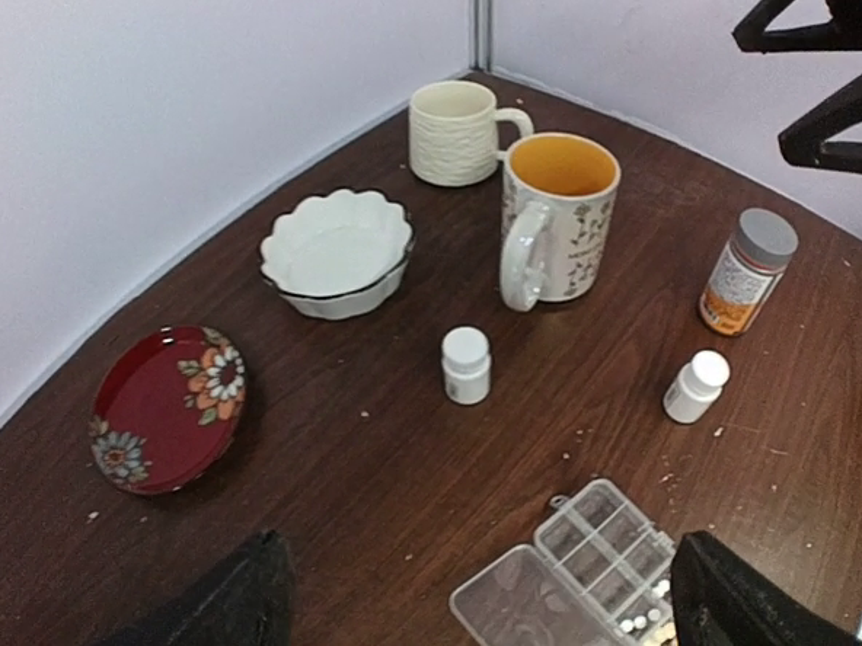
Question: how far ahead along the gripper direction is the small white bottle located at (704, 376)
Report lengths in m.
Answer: About 0.202 m

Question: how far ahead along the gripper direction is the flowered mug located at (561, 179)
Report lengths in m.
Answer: About 0.347 m

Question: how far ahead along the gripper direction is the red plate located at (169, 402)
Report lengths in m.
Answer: About 0.221 m

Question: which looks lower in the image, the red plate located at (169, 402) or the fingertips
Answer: The fingertips

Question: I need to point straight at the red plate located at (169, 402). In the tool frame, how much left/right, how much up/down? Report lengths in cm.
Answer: 26.2 cm left, 12.6 cm down

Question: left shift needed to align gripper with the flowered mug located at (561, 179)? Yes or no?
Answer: No

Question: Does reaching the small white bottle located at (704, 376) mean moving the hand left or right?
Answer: Right

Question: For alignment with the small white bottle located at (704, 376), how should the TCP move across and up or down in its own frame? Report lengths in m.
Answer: 0.149 m right, 0.080 m down

